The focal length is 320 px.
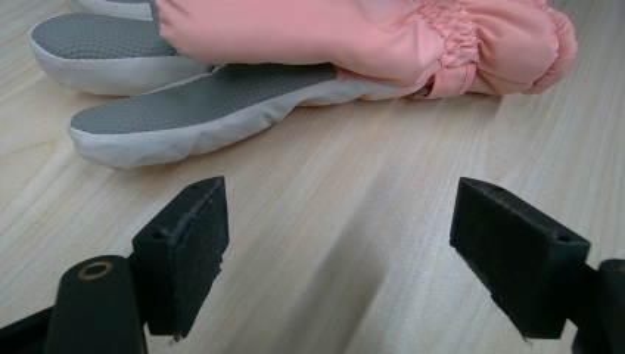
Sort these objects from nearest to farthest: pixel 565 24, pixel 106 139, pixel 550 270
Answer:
pixel 550 270 < pixel 106 139 < pixel 565 24

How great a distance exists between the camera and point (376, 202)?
0.139 m

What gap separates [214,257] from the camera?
0.273 ft

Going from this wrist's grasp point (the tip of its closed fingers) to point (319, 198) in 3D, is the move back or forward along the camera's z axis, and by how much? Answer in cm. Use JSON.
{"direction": "forward", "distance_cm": 2.2}

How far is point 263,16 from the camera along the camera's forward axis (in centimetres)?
10.1

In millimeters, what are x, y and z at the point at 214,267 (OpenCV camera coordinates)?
(-26, 24, 83)

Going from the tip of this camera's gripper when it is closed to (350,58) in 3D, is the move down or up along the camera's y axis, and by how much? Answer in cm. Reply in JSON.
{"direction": "up", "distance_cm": 5.1}

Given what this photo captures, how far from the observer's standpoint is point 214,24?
0.095 metres

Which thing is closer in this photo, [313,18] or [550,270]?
[550,270]

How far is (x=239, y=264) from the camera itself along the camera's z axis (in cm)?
12.1

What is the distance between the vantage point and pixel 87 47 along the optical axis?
0.115 m

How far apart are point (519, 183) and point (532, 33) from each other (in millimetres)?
67

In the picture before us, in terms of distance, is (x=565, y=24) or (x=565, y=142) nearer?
(x=565, y=24)

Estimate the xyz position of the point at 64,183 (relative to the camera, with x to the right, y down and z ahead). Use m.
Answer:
(-0.097, 0.002, 0.123)

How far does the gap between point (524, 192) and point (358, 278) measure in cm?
9.2

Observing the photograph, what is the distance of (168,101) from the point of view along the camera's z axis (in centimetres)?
11.6

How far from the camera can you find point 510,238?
72 mm

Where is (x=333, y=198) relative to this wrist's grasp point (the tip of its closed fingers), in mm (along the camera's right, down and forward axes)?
(-1, 2, 23)

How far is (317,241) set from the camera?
0.129 meters

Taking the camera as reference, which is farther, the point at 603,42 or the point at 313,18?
the point at 603,42

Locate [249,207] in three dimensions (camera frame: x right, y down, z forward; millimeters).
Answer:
(-26, 12, 130)

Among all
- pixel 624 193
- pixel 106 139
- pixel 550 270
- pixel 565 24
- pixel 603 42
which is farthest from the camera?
pixel 603 42

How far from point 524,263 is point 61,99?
17.6 cm

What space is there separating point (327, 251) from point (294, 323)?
0.029 m

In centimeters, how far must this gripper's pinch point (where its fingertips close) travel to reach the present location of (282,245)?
3.2

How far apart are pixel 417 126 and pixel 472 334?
3.67 inches

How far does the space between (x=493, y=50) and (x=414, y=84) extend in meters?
0.034
